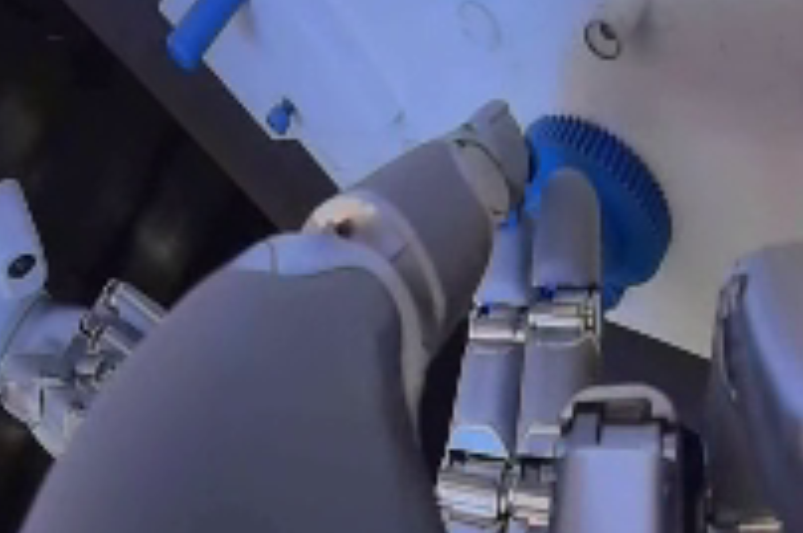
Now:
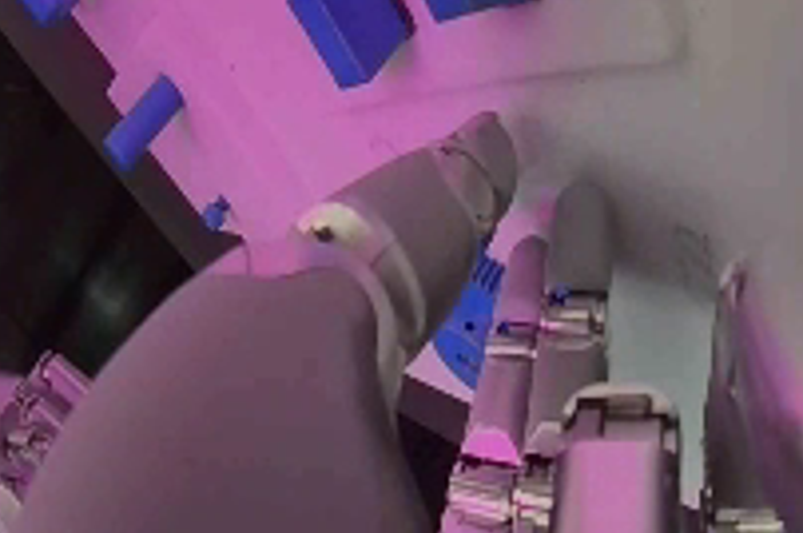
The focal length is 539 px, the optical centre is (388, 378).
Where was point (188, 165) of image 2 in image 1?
[249, 68]
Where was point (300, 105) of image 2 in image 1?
out of view
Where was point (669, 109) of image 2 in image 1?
out of view
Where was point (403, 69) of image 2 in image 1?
out of view
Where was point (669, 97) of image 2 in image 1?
out of view
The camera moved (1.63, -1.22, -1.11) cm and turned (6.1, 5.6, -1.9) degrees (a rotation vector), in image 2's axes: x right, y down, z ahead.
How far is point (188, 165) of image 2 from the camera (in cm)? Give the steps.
In image 1: (249, 68)
Lens distortion: too large to triangulate
Estimated depth ≈ 28.6 cm
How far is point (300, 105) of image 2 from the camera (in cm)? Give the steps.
In image 1: out of view, so can't triangulate
Estimated depth ≈ 18.6 cm
